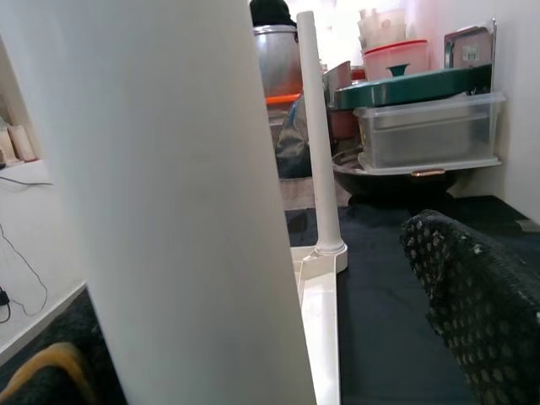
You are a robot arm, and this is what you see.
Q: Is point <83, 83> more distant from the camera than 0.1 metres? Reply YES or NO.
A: NO
